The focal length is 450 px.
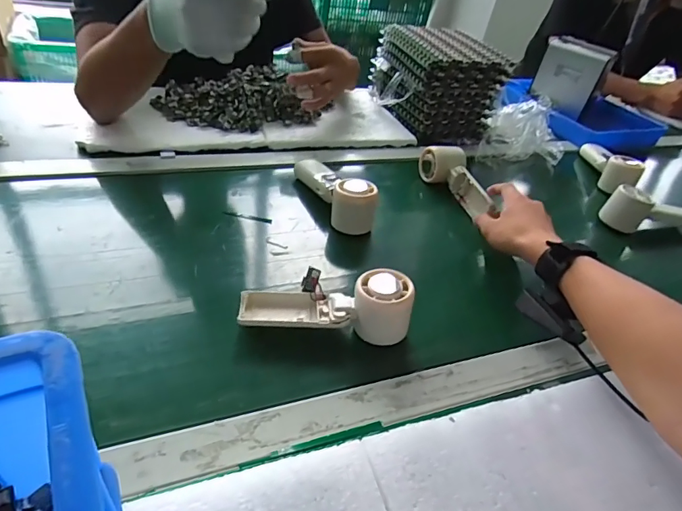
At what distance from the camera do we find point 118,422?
1.142ft

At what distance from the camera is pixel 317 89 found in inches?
28.98

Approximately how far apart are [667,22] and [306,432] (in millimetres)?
1489

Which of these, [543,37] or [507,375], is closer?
[507,375]

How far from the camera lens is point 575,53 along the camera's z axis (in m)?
0.942

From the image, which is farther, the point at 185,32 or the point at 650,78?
the point at 650,78

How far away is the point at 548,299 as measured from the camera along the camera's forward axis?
46.0 cm

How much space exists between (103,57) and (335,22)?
222.3cm

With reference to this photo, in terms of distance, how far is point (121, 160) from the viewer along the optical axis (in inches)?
25.37

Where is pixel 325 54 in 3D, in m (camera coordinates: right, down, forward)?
(-0.025, -0.330, 0.744)

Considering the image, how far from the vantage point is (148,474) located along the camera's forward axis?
315 mm

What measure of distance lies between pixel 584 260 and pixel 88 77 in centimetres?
68.0

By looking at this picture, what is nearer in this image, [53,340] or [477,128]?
[53,340]

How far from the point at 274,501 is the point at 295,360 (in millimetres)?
154

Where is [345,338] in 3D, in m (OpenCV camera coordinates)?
(0.005, 0.083, 0.456)

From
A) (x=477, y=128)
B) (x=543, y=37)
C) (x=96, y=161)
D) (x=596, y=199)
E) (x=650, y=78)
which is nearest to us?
(x=96, y=161)

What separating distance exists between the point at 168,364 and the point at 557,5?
57.90 inches

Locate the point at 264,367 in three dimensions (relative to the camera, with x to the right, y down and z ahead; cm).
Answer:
(-6.9, 10.2, 41.4)

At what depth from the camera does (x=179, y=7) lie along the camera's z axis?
465mm

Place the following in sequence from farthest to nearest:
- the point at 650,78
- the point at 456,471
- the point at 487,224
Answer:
the point at 650,78 → the point at 487,224 → the point at 456,471

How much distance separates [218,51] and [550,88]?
2.603 ft

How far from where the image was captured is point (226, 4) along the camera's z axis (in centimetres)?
47.6

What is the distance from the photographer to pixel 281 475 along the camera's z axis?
297 mm
